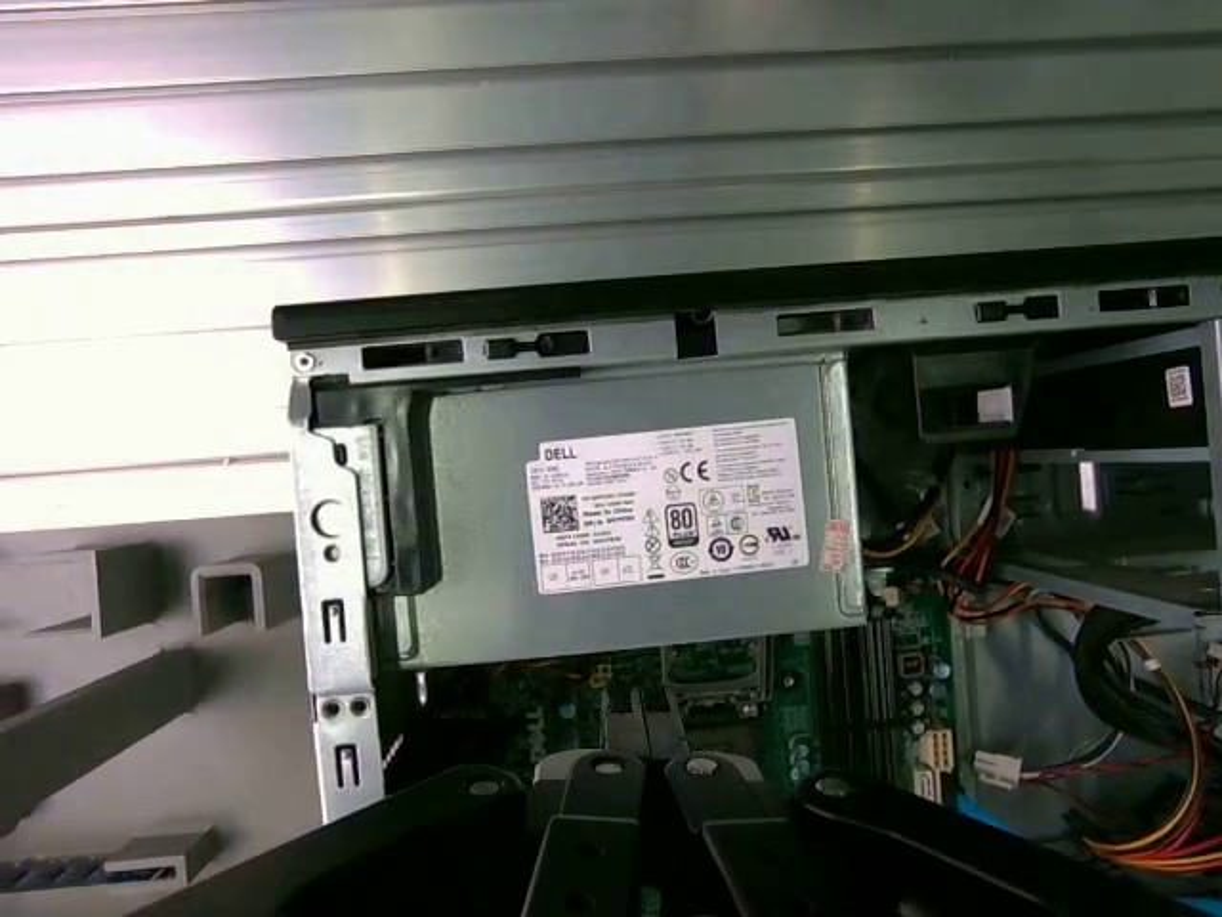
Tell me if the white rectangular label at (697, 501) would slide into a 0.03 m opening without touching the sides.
No

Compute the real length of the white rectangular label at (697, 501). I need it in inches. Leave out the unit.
3.0

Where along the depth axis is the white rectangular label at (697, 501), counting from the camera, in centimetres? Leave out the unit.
21.5

